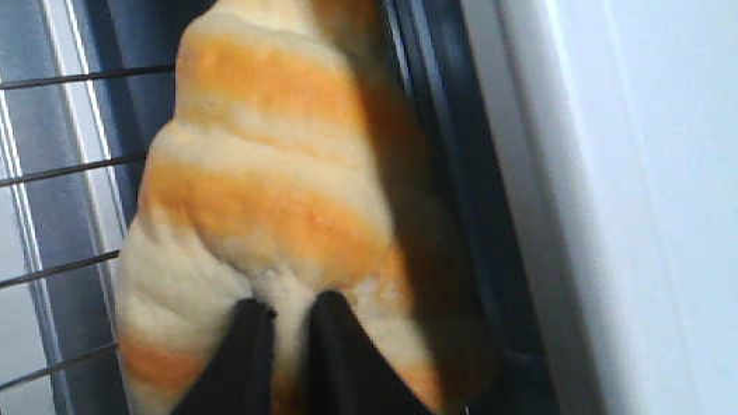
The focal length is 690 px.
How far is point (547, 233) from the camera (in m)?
0.094
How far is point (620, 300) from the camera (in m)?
0.088
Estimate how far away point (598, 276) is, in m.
0.089
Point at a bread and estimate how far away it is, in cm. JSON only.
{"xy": [285, 185], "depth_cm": 10.9}
